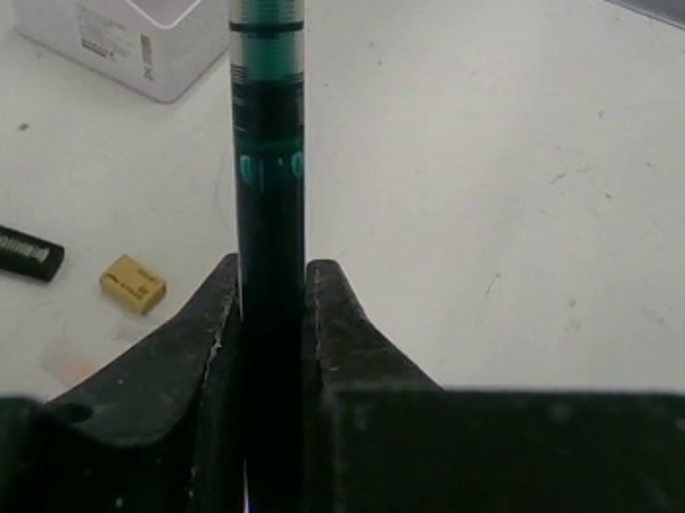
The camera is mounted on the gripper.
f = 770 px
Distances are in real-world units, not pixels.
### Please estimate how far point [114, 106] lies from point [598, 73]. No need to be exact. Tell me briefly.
The distance separating point [114, 106] and point [598, 73] is roughly 38 centimeters.

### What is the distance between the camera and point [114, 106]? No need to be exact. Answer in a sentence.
The distance between the camera and point [114, 106] comes out to 53 centimeters.

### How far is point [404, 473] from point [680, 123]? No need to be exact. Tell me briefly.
Point [404, 473] and point [680, 123] are 63 centimeters apart.

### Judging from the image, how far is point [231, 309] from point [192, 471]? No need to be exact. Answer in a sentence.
Measured point to point, point [231, 309] and point [192, 471] are 5 centimeters apart.

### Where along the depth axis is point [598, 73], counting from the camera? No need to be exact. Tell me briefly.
The distance between the lens and point [598, 73] is 62 centimeters.

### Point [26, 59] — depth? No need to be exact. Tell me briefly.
Point [26, 59] appears at a camera distance of 54 centimeters.

